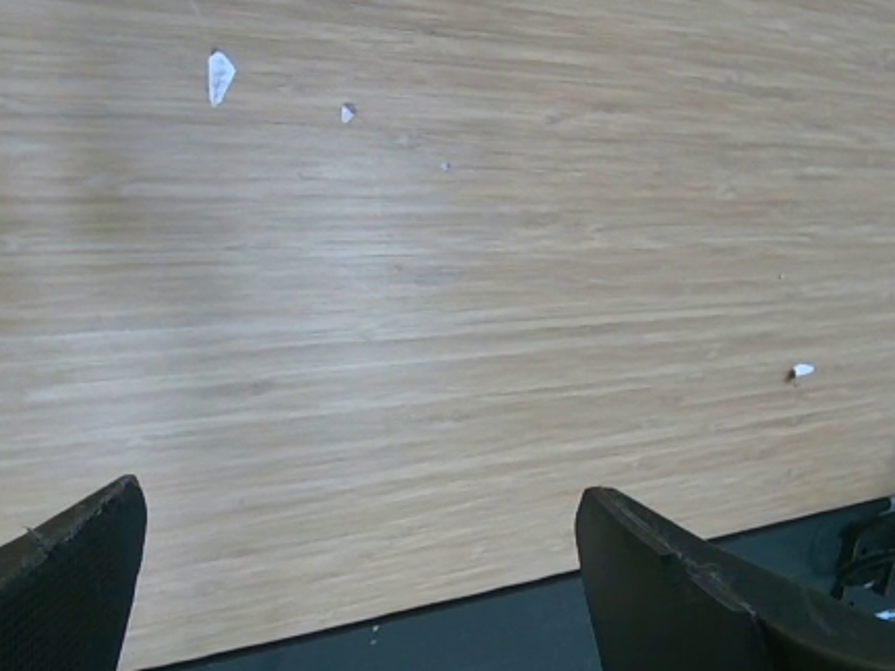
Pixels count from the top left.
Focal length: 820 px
Question: teleop check: sideways distance from claw to the small white scrap seen at 220,67? Report lengths in inches. No need to be exact.
Answer: left: 2 in

Question: For this image, determine the depth of the small white scrap seen at 220,67. Report lengths in inches. No need to be exact.
Answer: 11 in

